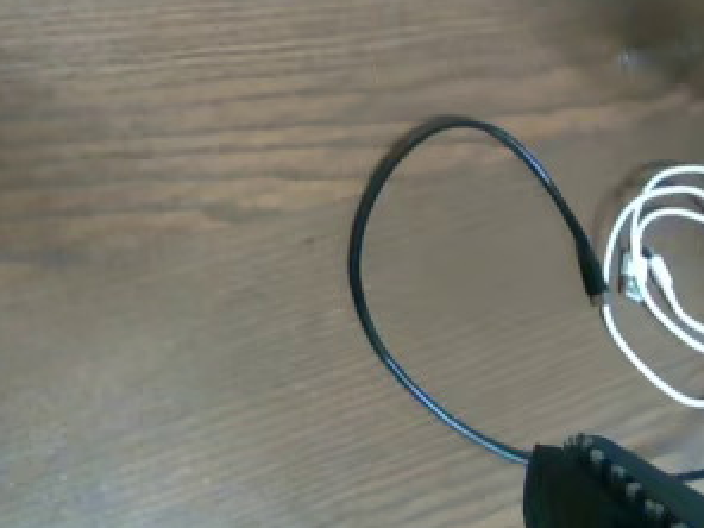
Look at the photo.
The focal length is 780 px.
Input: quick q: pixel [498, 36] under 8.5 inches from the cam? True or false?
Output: False
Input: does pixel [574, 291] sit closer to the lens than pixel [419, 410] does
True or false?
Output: False
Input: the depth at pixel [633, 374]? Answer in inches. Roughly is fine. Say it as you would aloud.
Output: Eighteen inches
